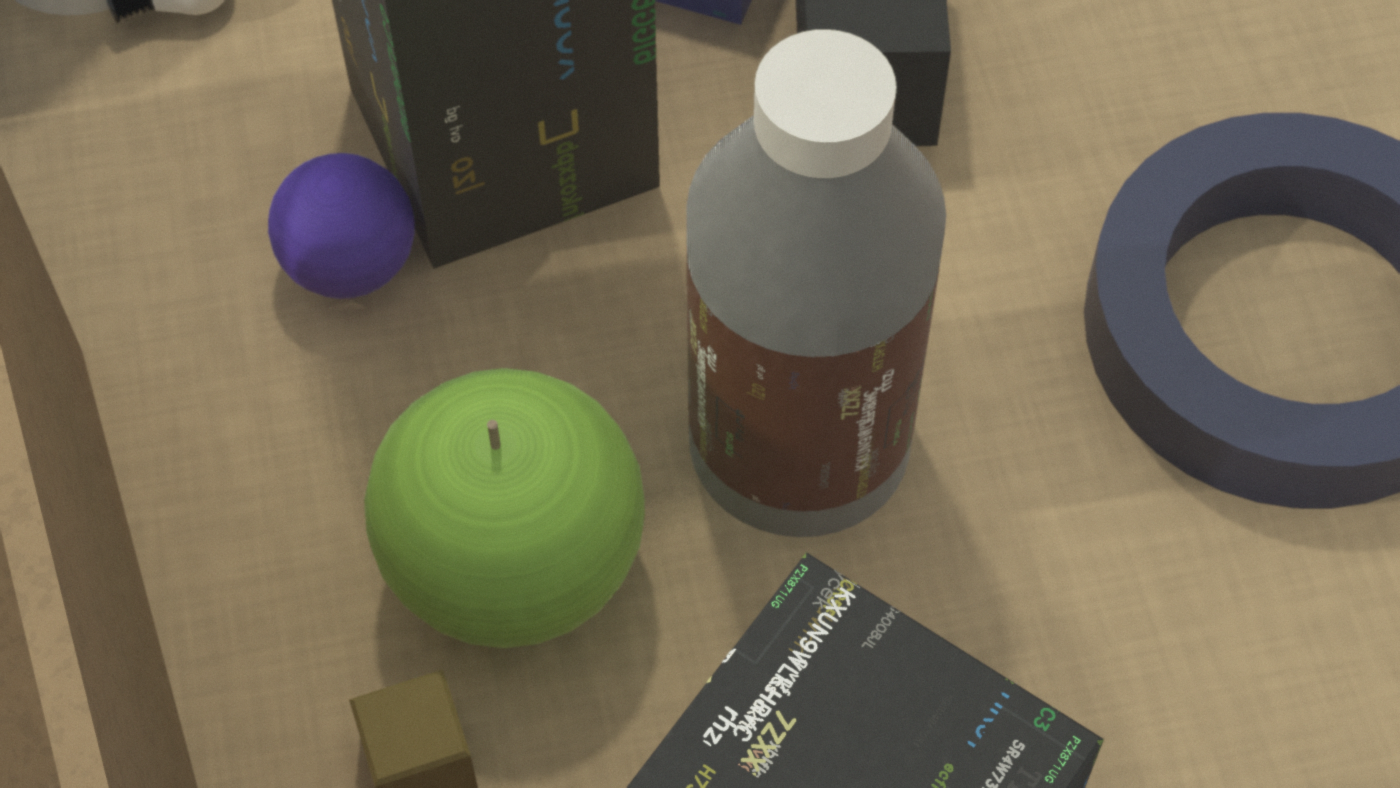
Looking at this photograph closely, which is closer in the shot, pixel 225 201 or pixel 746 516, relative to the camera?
pixel 746 516

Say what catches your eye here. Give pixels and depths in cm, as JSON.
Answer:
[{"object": "ball", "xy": [341, 225], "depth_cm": 62.8}, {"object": "bottle", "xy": [810, 293], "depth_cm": 52.5}]

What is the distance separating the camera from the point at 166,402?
642 mm

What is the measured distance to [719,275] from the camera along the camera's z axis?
0.533 meters

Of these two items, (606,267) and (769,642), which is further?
(606,267)

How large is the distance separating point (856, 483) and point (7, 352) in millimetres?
227

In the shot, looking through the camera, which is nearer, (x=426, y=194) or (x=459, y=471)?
(x=459, y=471)

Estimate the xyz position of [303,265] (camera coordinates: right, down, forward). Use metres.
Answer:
(-0.106, -0.034, 0.633)

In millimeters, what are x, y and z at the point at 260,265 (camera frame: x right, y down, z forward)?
(-124, -36, 665)

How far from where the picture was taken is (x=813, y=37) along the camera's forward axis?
0.509 m

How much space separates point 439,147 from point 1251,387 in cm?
22.2

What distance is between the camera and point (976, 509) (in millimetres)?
626

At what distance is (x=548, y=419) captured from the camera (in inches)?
22.37

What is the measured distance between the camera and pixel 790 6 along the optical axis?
71.1 centimetres

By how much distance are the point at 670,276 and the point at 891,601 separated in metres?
0.116

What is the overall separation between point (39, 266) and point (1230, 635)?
31.8 cm

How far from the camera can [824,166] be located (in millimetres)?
503

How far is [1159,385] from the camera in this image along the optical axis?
0.617m
